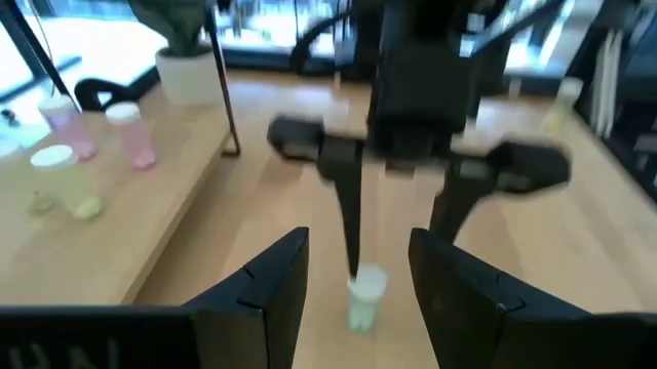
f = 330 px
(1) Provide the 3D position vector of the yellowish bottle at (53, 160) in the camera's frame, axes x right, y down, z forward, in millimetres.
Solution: (-205, -20, 242)
